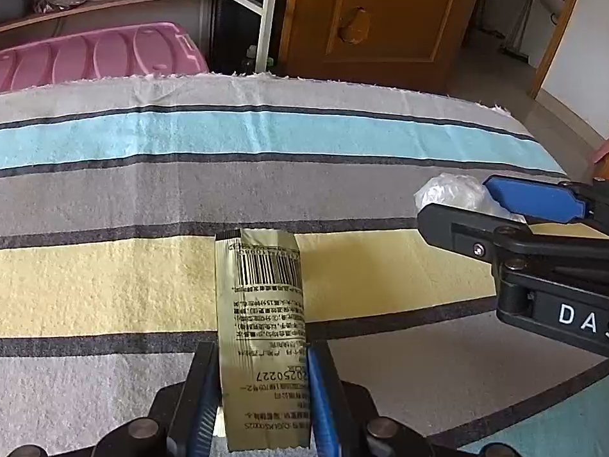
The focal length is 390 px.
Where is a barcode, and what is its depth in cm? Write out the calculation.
Pixel: (260, 266)
Edge pixels: (235, 266), (300, 269)
Size in pixels = √((300 − 235)² + (269 − 266)²) = 65 px
True size ≈ 2.1 cm
Depth = focal length × true size / size in pixels = 390 × 2.1 / 65 = 12.6 cm
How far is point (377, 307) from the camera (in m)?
0.152
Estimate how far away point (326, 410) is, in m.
0.087
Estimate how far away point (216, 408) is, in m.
0.103
